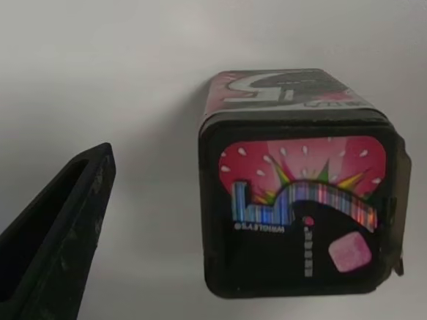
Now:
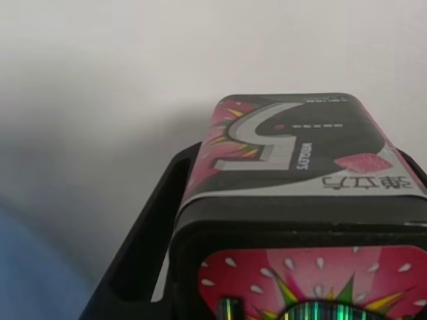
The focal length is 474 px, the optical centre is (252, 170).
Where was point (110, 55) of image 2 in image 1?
out of view
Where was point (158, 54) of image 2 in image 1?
[10, 40]
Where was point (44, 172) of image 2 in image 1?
out of view
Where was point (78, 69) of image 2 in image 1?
out of view
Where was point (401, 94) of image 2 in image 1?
[279, 49]
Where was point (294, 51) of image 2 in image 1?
[155, 18]
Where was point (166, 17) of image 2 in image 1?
out of view
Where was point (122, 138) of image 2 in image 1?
out of view
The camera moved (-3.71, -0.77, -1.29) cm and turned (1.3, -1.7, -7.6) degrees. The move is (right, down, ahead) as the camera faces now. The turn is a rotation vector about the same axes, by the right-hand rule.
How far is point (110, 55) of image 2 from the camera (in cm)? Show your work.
In image 1: out of view, so can't triangulate
Depth ≈ 18.0 cm
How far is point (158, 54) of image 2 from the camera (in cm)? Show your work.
In image 1: (10, 40)
Lens distortion: small
With the camera's turn undone = (10, 40) rotated by (-1.3, 1.7, 7.6) degrees = (47, 24)
Parallax in x = 47 - 158 = -111 px
Pixels from centre = 47 - 252 = -205 px
Depth = (focal length · move right - pixels from centre · move ahead) / parallax = (474 · (-3.71) - (-205) · (-1.29)) / (-111) = (-1758.54 - 264.45) / (-111) = -2022.99 / (-111) = 18.2 cm
